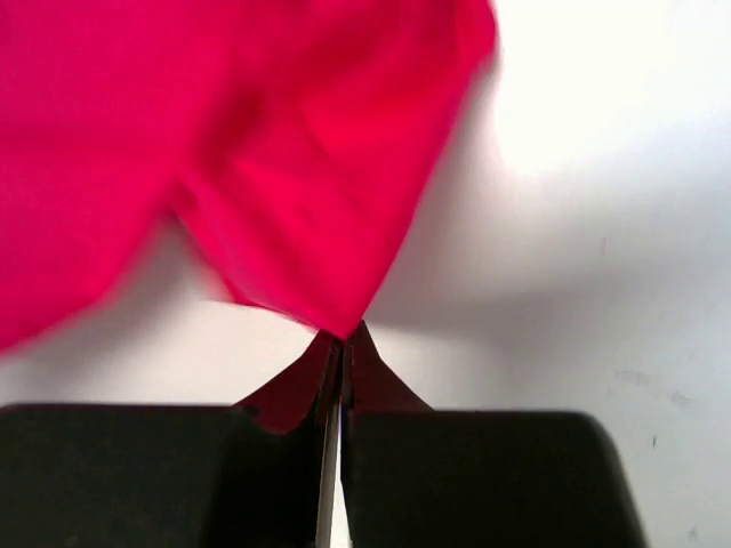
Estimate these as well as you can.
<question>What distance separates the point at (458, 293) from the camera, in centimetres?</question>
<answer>around 22.3 centimetres</answer>
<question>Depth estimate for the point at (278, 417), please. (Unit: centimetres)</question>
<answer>around 7.2 centimetres</answer>
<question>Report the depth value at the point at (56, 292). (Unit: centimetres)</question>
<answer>around 25.8 centimetres</answer>
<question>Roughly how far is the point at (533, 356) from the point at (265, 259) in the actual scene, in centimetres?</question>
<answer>around 13.9 centimetres</answer>
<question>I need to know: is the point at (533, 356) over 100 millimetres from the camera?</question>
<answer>yes</answer>
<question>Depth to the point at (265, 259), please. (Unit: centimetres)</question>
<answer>around 20.8 centimetres</answer>
